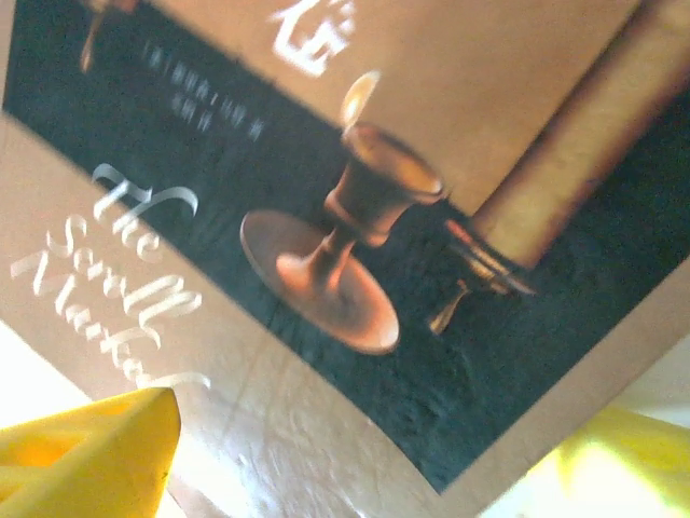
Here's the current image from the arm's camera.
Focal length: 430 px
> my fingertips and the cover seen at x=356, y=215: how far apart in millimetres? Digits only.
44
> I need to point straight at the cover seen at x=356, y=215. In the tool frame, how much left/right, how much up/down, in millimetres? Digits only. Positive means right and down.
(1, -44)
